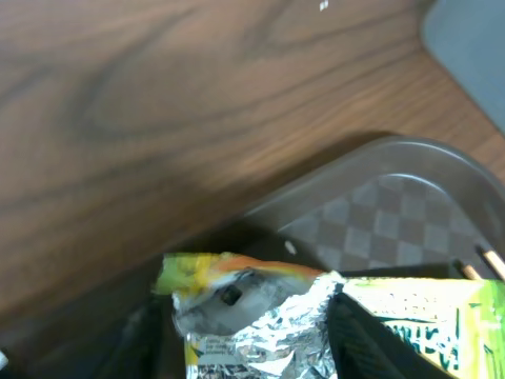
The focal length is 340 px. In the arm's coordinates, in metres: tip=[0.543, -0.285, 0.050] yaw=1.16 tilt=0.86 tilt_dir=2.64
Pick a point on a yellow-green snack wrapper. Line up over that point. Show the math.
Yellow-green snack wrapper: at (446, 315)
Spot straight below the gripper: (243, 310)
Error right in the picture ≈ 0.064 m
Error up in the picture ≈ 0.000 m
Picture right, in the arm's axes = (cos(yaw), sin(yaw)) = (cos(1.16), sin(1.16)) = (0.399, 0.917)
Picture up, in the arm's axes = (-sin(yaw), cos(yaw)) = (-0.917, 0.399)
Move = error right × picture right + error up × picture up = 0.064 × (0.399, 0.917) + 0.000 × (-0.917, 0.399) = (0.026, 0.059) m
Target = tip + move = (0.543, -0.285) + (0.026, 0.059) = (0.569, -0.226) m
Distance to move = √(0.026² + 0.059²) = 0.064 m
Lined up already (within 0.02 m)? 0.064 ≥ 0.02, so no
